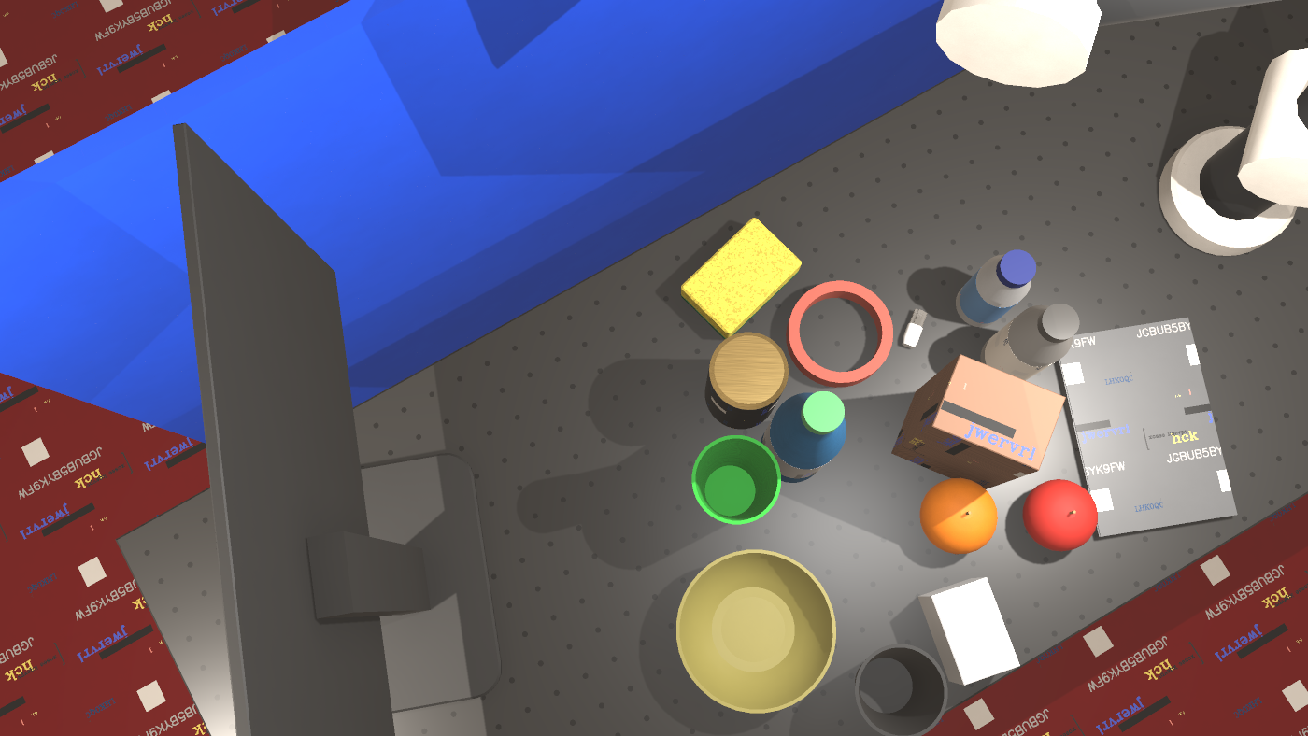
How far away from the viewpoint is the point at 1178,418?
110.0 centimetres

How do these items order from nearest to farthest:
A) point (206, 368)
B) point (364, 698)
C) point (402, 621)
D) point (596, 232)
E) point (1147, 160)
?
point (206, 368) → point (364, 698) → point (402, 621) → point (1147, 160) → point (596, 232)

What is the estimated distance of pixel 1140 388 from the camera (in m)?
1.105

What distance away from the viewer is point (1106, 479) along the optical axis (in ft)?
3.576

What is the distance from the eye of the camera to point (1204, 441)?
43.13 inches

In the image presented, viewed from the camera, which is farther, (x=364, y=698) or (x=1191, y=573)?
(x=1191, y=573)

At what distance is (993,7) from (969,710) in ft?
4.521

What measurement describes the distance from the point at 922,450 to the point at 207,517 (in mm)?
645

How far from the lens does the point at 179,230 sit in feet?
3.358

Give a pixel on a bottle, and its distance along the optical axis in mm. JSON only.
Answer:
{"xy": [1031, 340], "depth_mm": 999}

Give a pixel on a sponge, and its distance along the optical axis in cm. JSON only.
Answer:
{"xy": [740, 278], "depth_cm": 110.8}

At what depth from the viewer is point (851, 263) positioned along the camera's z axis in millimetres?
1143

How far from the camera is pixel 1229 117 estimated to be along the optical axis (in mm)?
1167

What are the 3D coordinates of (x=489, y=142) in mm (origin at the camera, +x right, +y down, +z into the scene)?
(-163, -223, 1192)

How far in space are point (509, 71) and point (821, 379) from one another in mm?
395

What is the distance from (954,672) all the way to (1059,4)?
0.591m

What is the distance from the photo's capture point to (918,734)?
3.238 feet

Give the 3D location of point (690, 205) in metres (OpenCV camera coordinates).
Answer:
(0.054, -0.236, 1.758)

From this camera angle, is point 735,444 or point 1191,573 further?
point 1191,573
